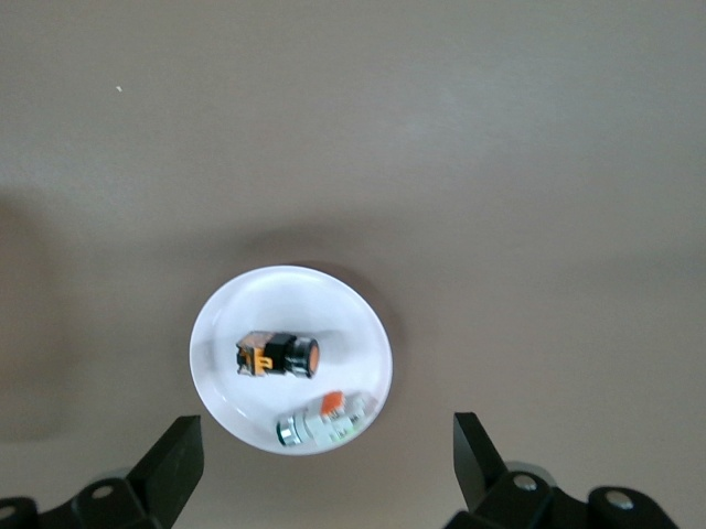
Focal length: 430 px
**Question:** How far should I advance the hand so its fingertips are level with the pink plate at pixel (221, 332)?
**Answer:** 23.4 cm

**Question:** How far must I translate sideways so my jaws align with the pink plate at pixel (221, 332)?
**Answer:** left: 11.2 cm

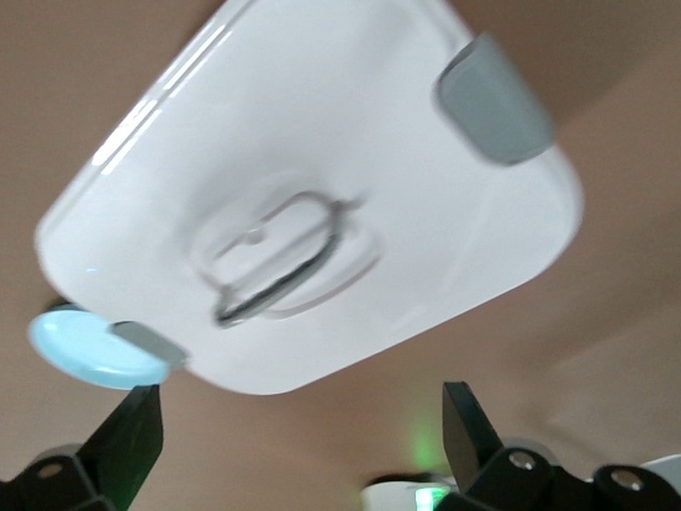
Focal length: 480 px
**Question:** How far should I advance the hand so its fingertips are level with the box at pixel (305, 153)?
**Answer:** 9.9 cm

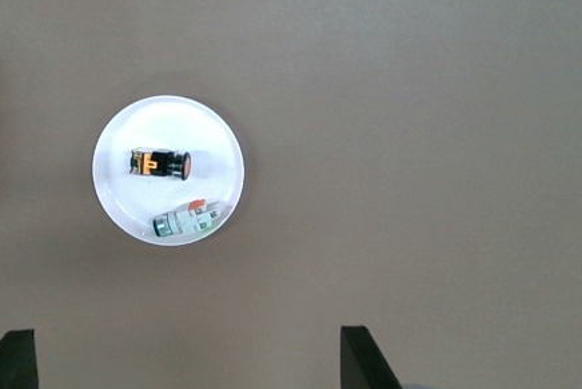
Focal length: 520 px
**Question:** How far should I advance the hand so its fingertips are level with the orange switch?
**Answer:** 44.3 cm

